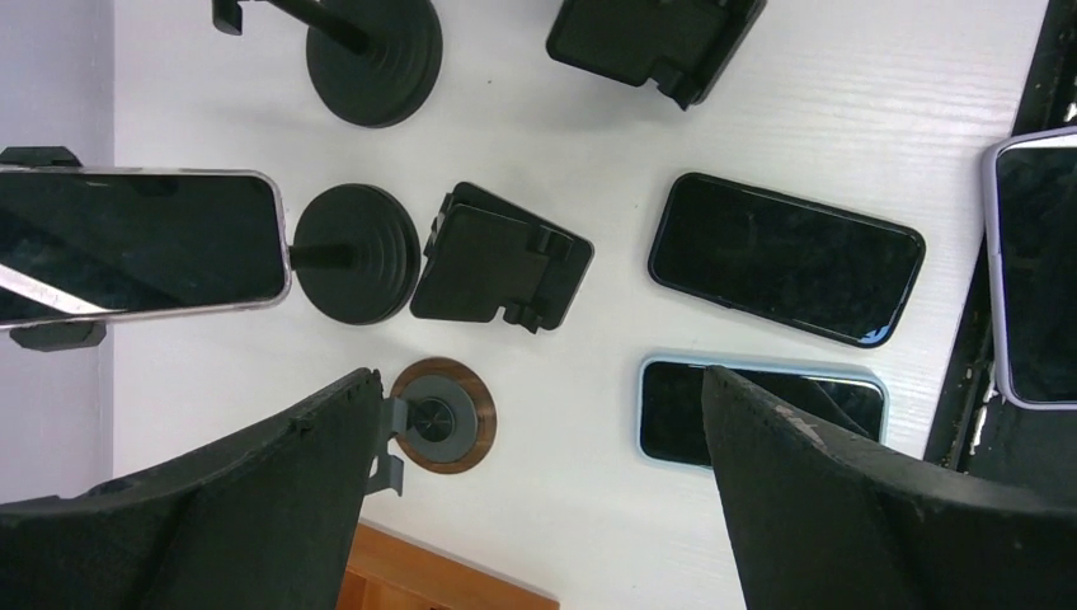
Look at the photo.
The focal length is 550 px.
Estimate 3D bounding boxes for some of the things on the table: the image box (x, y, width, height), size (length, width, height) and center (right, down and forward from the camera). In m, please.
- black phone stand: [410, 183, 183, 150]; [0.109, 0.071, 0.112]; [-0.035, -0.030, 0.349] m

